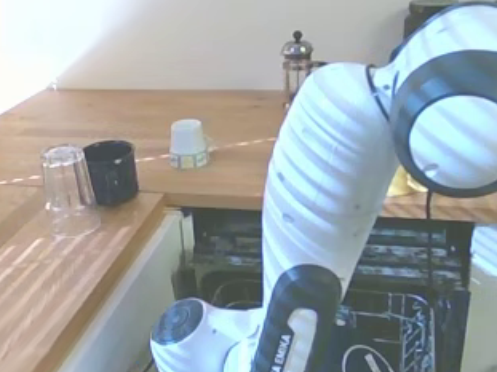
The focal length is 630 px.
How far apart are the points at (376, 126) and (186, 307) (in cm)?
32.0
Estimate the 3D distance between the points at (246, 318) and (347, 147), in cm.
26.7
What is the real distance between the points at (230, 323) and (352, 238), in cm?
20.0
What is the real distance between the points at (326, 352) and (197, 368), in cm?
16.7
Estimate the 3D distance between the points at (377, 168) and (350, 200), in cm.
3.8
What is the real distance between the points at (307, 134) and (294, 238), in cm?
9.8
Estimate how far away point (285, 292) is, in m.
0.60
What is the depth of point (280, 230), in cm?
60.5
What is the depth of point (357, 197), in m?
0.58
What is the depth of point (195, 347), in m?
0.70
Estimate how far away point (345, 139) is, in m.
0.55
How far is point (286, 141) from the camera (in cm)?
59.9
